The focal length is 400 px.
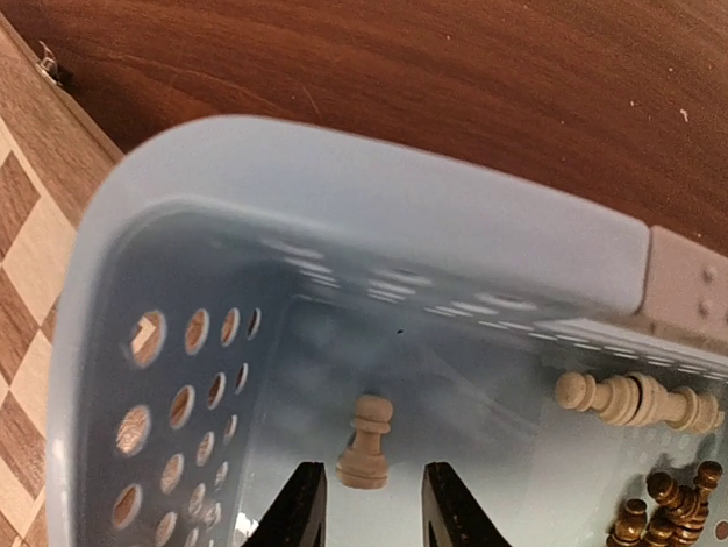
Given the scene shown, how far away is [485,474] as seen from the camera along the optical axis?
113mm

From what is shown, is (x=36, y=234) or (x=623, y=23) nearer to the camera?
(x=36, y=234)

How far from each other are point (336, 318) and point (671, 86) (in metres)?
0.175

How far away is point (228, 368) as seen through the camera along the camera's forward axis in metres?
0.085

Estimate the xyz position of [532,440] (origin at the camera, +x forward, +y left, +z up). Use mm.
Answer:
(114, -55, -55)

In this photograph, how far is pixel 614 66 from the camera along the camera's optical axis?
0.125 meters

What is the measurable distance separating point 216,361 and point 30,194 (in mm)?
95

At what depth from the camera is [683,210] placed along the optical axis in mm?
122

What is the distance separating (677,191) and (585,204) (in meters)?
0.136

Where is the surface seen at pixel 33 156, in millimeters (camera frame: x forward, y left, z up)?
(99, 115, 40)

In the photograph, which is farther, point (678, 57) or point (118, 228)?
point (678, 57)

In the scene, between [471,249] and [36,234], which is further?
[36,234]

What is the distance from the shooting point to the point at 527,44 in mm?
125

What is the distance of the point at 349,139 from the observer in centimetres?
3.8

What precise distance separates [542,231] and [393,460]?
10.0cm

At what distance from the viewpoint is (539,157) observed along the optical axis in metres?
0.123

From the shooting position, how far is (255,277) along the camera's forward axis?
0.087 meters

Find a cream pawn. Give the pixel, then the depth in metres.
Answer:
(365, 441), 0.111 metres

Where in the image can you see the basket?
(373, 182)
